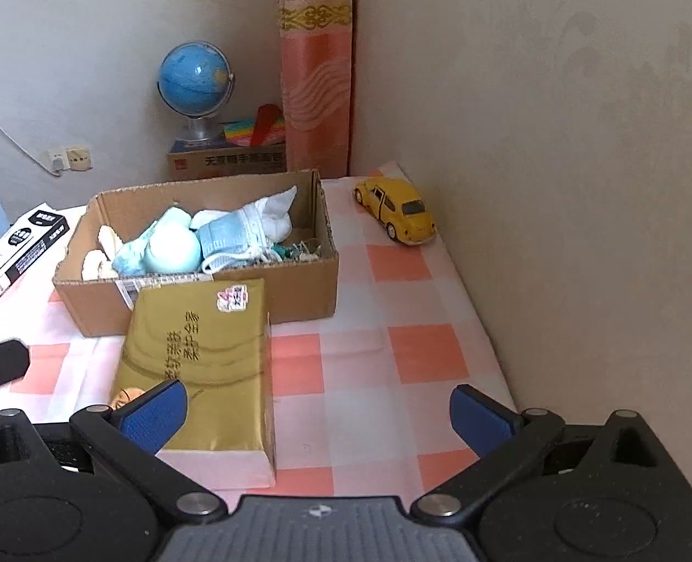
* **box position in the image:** x=279, y=299
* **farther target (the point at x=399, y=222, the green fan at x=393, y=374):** green fan not found
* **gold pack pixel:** x=202, y=354
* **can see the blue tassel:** N
